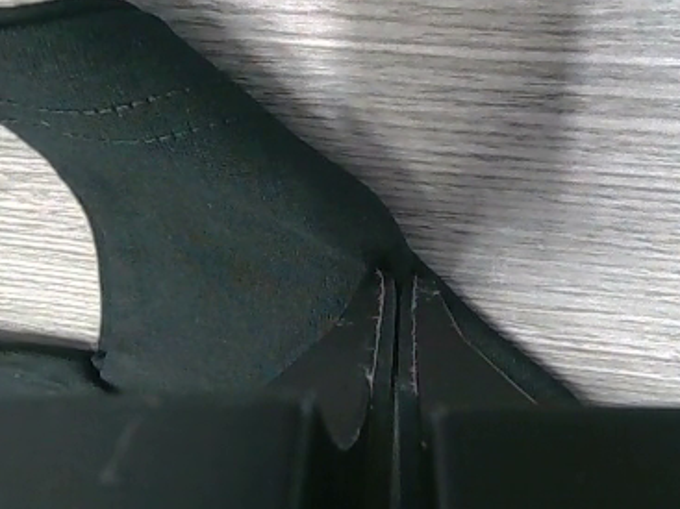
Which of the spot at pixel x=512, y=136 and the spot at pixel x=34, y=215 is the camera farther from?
The spot at pixel x=34, y=215.
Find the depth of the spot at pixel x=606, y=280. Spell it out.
Fourteen centimetres.
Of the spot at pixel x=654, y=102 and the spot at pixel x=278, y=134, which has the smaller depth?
The spot at pixel x=654, y=102.
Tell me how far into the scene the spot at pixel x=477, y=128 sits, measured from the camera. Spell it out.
Twelve centimetres.
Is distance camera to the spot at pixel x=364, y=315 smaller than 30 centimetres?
Yep.
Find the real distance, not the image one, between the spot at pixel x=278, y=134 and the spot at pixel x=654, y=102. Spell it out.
Seven centimetres.
